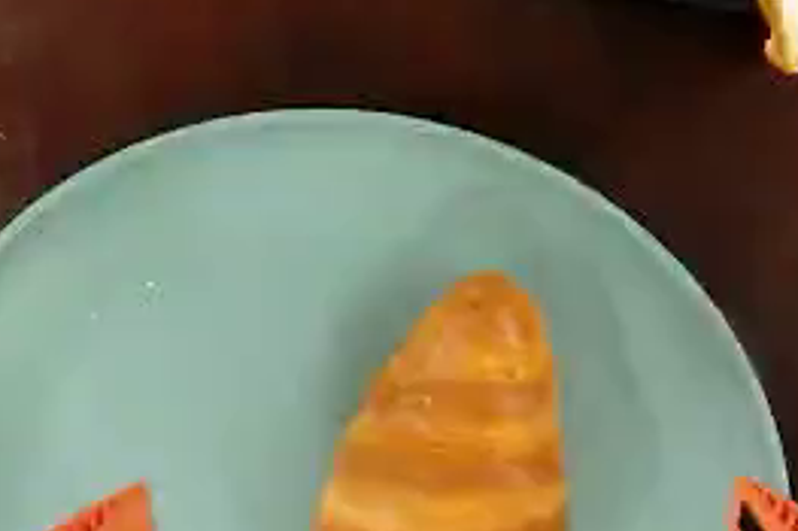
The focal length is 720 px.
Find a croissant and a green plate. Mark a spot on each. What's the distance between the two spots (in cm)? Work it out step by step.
Croissant: at (444, 505), depth ≈ 17.3 cm
Green plate: at (180, 323), depth ≈ 19.6 cm
Difference in the image plane ≈ 8.4 cm
Depth difference = 19.6 − 17.3 = 2.3 cm
Straight-line distance = √(difference in the image plane² + depth difference²) = √(8.4² + 2.3²) = 8.7 cm
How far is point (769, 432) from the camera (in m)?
0.19
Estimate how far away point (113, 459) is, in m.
0.21
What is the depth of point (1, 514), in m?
0.21
